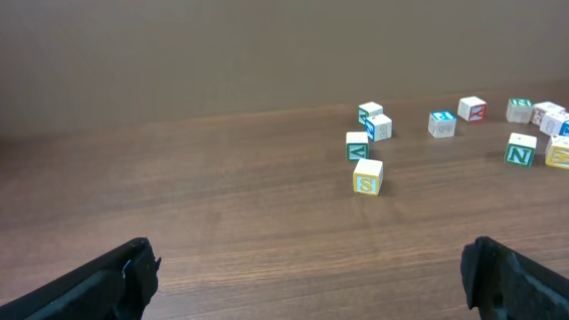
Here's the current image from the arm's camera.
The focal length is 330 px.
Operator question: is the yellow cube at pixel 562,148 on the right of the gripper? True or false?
True
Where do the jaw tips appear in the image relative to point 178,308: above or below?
The jaw tips appear above point 178,308 in the image.
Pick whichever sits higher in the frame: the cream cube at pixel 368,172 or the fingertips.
In the frame, the cream cube at pixel 368,172 appears higher than the fingertips.
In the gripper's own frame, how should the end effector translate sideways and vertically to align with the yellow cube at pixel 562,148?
The gripper should go 30.3 cm right and 11.2 cm down.
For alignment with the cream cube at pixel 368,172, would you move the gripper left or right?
Easy: right.
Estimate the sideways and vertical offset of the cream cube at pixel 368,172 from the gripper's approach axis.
To center the cream cube at pixel 368,172 on the tool axis, the gripper moves 6.2 cm right and 12.9 cm down.
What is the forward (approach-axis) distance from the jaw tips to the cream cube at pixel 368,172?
I'd say 25.3 cm.
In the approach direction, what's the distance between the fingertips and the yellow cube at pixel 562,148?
Close to 28.1 cm.
